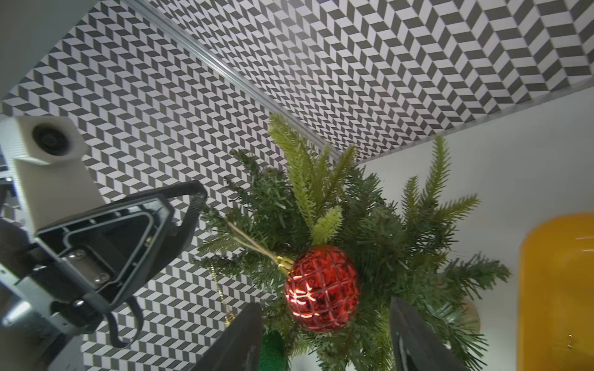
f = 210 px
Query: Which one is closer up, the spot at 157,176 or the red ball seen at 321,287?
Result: The red ball seen at 321,287.
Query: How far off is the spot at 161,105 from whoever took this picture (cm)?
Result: Around 65.3 cm.
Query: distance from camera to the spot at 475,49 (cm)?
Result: Around 35.8 cm.
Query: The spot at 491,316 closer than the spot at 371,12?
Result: Yes.
